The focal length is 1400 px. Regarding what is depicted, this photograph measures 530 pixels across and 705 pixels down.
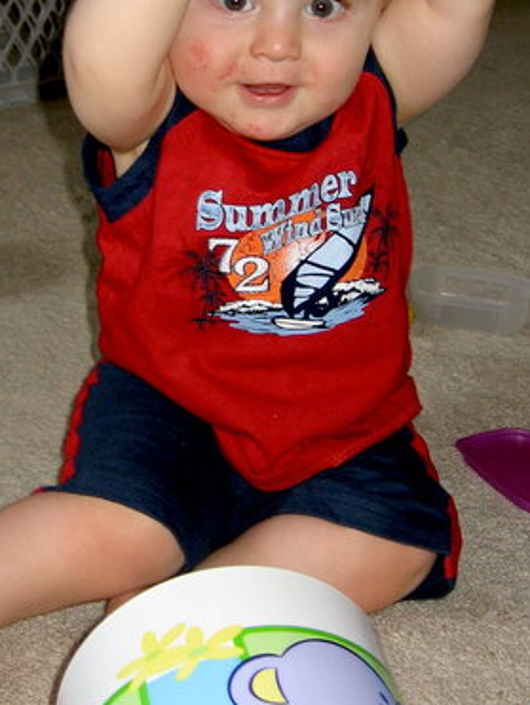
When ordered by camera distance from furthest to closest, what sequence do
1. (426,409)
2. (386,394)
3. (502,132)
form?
(502,132) → (426,409) → (386,394)

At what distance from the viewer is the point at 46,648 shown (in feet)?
2.93

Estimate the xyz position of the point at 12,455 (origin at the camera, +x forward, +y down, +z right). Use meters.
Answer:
(1.08, 0.08, -0.19)

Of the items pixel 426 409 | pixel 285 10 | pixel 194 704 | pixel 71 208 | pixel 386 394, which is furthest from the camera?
pixel 71 208

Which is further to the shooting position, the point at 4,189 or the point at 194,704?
the point at 4,189

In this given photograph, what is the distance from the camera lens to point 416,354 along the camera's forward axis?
1262mm

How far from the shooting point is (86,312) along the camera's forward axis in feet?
4.23

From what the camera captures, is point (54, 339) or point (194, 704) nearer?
point (194, 704)

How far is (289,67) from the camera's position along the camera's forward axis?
828mm

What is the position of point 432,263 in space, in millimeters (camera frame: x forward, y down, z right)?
(1419, -90, 169)

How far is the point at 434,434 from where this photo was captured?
115 centimetres

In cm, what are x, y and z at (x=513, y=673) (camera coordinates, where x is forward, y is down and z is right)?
(89, 20, 15)

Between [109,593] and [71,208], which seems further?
[71,208]

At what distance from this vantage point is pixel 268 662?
0.64m

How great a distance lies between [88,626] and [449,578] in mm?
239

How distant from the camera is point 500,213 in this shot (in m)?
1.56

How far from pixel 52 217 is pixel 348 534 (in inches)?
27.1

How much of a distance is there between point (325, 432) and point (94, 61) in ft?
0.98

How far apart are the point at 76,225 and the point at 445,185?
1.46 ft

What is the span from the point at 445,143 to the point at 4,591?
1.05 meters

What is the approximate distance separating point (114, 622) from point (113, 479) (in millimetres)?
224

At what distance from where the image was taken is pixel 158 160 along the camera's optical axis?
0.91 meters

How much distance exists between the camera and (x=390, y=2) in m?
0.93
